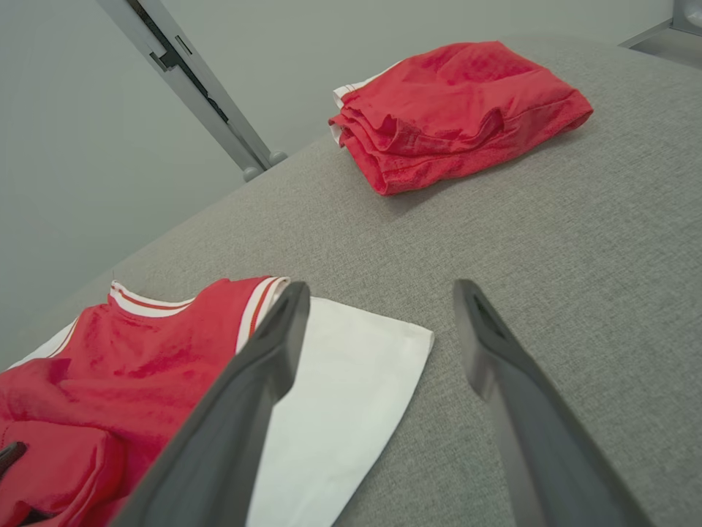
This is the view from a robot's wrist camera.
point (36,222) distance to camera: 0.781 m.
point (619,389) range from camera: 0.150 m.
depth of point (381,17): 0.684 m.
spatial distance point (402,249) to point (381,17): 0.638 m.
